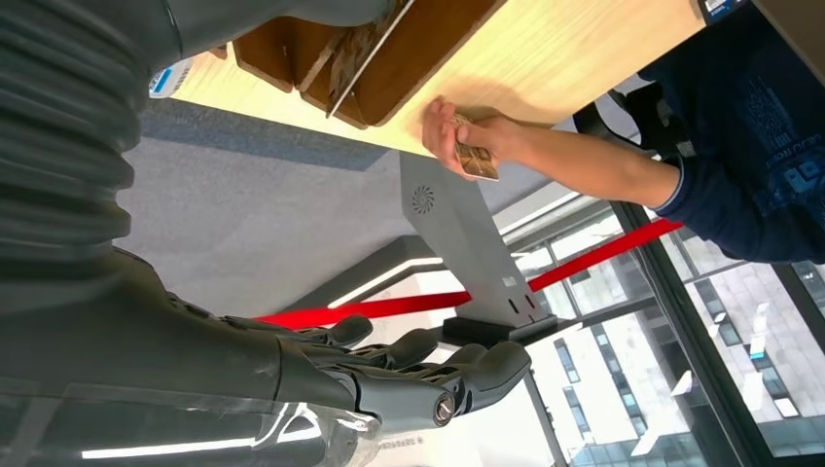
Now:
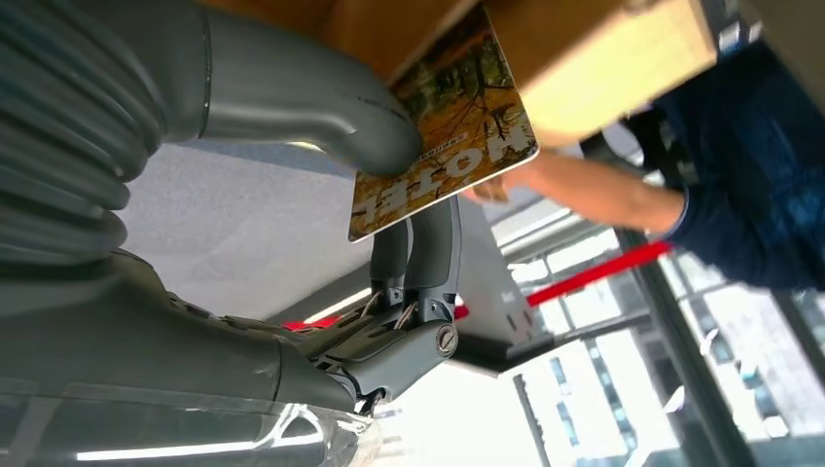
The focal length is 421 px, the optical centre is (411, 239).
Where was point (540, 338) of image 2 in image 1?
[543, 320]
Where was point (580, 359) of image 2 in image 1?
[588, 346]
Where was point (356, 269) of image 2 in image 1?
[360, 262]
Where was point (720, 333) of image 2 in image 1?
[728, 316]
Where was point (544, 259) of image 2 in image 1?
[548, 247]
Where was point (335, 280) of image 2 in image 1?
[339, 274]
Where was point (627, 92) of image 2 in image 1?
[615, 62]
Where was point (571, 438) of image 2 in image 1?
[581, 425]
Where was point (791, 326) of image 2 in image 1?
[798, 305]
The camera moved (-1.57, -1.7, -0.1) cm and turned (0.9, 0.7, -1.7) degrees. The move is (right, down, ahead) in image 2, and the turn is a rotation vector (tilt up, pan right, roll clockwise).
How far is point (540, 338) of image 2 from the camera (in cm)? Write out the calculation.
Same point in image 1: (543, 320)
Lens distortion: small
Corrected for the turn = (543, 320) rotated by (-0.9, -0.7, 1.7) degrees = (535, 330)
Parallax in y = 330 - 338 = -8 px, too small to triangulate
Depth ≈ 124.9 cm
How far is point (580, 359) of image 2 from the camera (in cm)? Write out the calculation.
Same point in image 1: (588, 346)
Lens distortion: small
Corrected for the turn = (588, 346) rotated by (-0.9, -0.7, 1.7) degrees = (579, 358)
Parallax in x = 579 - 580 = -1 px, too small to triangulate
Depth ≈ 374.1 cm
